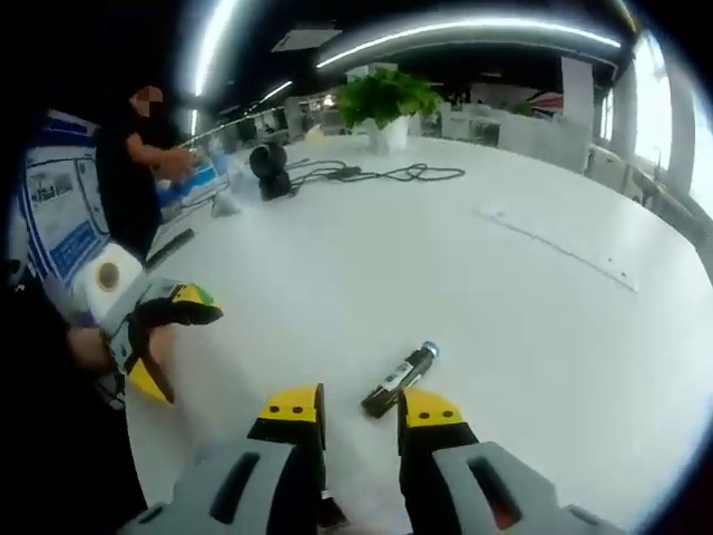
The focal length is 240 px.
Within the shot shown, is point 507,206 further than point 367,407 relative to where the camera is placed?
Yes

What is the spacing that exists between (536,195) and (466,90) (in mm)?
4498

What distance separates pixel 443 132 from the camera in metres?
3.617

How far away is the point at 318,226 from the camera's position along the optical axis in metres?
0.358

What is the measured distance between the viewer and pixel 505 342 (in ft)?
0.548

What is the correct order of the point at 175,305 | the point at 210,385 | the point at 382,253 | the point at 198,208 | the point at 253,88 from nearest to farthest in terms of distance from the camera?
the point at 175,305 < the point at 210,385 < the point at 382,253 < the point at 198,208 < the point at 253,88

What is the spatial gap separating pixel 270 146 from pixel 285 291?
397mm

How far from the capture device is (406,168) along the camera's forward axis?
51.5 cm

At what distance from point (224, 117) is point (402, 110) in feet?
16.289

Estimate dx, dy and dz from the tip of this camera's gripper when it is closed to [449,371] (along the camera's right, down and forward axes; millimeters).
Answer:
(49, 18, 31)

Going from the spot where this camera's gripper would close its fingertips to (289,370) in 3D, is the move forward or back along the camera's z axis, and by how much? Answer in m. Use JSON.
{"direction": "forward", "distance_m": 0.049}

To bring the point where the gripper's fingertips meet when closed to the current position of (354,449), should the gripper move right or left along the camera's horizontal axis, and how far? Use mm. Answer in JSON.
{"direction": "left", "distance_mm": 21}

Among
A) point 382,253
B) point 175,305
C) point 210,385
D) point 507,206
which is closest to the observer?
point 175,305

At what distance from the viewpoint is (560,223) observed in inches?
11.30

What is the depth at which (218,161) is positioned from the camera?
1025mm

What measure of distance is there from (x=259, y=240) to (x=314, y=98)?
5.107 metres

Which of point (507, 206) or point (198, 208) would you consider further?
point (198, 208)

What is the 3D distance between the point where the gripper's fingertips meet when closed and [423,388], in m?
0.046

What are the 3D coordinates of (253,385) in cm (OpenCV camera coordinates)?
(-9.9, 9.4, 16.7)

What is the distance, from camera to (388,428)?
13.3 cm

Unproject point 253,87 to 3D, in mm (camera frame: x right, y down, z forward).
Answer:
(-2384, -3839, 3256)

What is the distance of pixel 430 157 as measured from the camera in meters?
0.608

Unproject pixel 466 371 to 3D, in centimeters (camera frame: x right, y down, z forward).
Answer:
(7.2, 7.3, 15.6)

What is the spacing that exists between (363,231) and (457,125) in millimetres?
4245

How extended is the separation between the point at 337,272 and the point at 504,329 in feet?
0.603

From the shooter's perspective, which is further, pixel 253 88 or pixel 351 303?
pixel 253 88

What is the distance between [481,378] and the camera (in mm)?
149
